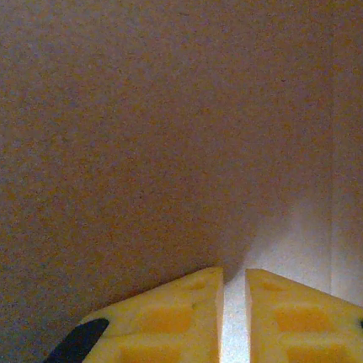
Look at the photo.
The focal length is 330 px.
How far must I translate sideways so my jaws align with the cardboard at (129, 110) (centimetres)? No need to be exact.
left: 2 cm
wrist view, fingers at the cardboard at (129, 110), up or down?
up
